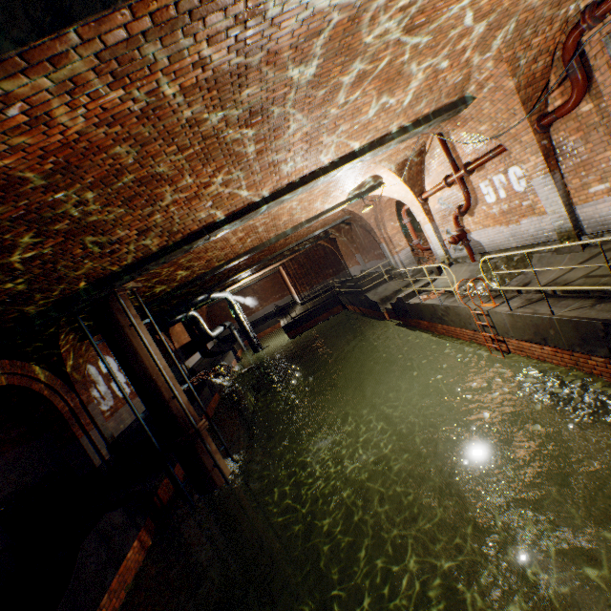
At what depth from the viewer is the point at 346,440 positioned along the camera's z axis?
14984 mm

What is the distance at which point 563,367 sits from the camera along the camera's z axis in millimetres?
5984

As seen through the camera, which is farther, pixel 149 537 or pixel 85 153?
pixel 149 537

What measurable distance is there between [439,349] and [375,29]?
998cm

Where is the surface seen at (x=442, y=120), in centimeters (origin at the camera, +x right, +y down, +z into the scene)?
(292, -394, 651)

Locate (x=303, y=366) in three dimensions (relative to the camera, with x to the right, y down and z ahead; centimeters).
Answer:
(-21, 527, 2655)

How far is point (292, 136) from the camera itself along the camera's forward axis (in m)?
4.64

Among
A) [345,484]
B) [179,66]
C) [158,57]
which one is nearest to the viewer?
[158,57]

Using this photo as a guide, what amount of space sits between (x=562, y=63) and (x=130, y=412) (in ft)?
54.4

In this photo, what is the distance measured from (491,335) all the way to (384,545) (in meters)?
6.92

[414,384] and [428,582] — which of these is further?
[414,384]

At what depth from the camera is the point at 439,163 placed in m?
9.71

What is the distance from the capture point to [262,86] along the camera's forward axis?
3258 millimetres

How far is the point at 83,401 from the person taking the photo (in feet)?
34.4

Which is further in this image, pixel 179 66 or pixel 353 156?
pixel 353 156

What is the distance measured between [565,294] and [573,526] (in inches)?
201

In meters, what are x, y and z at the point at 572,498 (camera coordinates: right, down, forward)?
(6.13, 4.44, 7.02)

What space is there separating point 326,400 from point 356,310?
635 cm

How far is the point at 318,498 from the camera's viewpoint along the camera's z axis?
39.1 ft

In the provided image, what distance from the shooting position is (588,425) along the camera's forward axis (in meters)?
6.16

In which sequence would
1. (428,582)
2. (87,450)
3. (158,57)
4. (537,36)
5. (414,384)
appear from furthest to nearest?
(414,384) > (87,450) > (428,582) > (537,36) > (158,57)

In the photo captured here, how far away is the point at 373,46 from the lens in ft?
11.8

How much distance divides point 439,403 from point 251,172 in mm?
11847
